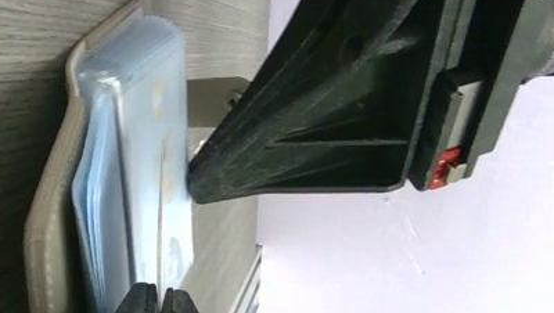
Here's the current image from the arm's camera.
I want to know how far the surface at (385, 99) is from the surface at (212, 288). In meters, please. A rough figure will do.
0.23 m
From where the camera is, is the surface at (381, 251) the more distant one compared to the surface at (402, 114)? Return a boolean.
true
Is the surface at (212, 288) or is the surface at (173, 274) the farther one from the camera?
the surface at (212, 288)
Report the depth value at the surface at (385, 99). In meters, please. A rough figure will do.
0.22 m
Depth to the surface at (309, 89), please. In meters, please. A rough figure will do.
0.20 m
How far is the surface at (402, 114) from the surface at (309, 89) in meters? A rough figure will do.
0.04 m
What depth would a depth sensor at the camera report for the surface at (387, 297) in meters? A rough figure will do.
0.67 m
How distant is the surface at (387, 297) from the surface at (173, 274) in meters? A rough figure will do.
0.50 m
